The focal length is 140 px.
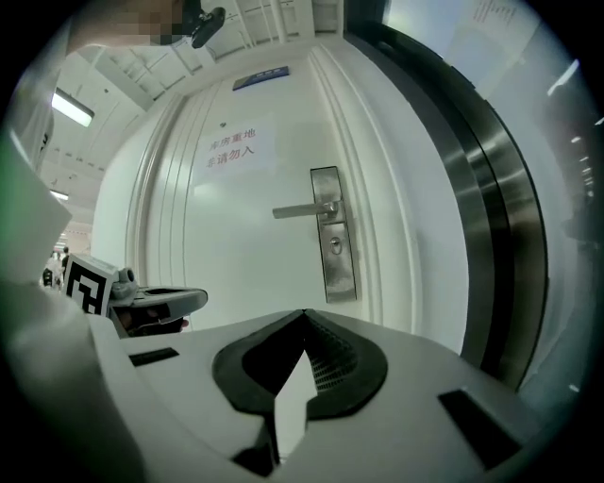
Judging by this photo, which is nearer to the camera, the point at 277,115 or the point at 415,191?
the point at 415,191

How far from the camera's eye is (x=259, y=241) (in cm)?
35.0

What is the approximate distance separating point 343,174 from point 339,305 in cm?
32.0

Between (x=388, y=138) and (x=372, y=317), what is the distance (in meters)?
0.436

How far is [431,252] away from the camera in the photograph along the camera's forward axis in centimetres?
24.7

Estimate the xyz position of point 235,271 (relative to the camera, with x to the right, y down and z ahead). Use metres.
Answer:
(-0.181, 0.081, 0.349)

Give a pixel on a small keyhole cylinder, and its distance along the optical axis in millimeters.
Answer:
(334, 247), 317 millimeters

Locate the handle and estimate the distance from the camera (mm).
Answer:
(303, 209), 275 mm

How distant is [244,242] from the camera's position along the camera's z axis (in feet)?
1.164

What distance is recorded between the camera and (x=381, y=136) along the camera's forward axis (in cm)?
28.4

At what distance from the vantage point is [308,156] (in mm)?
359

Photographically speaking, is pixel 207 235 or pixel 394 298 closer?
pixel 394 298

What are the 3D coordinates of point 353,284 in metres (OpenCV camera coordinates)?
(0.111, 0.098, 0.302)

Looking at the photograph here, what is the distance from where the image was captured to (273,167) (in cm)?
36.8

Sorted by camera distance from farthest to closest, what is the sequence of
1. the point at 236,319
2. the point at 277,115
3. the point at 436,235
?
1. the point at 277,115
2. the point at 236,319
3. the point at 436,235

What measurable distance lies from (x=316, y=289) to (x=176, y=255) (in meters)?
0.470

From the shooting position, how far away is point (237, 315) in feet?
1.099

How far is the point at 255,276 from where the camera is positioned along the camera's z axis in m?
0.341

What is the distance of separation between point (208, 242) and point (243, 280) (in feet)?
0.520
